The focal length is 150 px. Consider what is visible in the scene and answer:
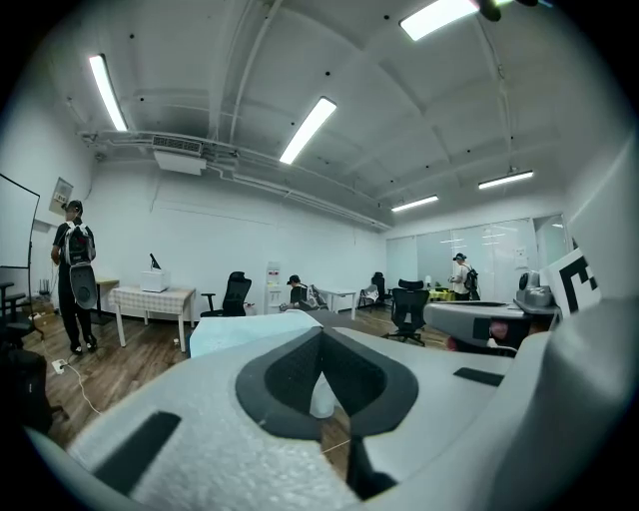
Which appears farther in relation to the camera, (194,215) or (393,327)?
(393,327)

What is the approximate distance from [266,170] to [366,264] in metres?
3.560

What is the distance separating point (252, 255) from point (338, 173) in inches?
102.99

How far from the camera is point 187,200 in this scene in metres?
2.029

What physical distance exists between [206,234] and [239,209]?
2.419ft

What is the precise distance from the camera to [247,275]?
2.533 metres

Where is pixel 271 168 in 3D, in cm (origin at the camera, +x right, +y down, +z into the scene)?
(-88.8, -165.8, 264.8)

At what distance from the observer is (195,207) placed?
2.110 m

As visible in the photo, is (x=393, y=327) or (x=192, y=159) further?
(x=393, y=327)

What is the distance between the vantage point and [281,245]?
2.931 meters

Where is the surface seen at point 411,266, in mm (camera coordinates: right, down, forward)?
(2712, 404, 3862)

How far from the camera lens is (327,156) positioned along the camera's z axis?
275.2 centimetres

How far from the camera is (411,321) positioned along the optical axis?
1.707 m

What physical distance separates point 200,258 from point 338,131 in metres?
3.151

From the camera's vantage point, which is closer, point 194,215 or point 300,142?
point 300,142

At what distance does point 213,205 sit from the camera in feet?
7.494

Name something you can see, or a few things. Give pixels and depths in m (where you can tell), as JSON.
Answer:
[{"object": "long ceiling lights", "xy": [308, 131], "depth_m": 1.416}, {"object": "standing person", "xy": [70, 307]}]

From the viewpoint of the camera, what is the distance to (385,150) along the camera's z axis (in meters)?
2.421
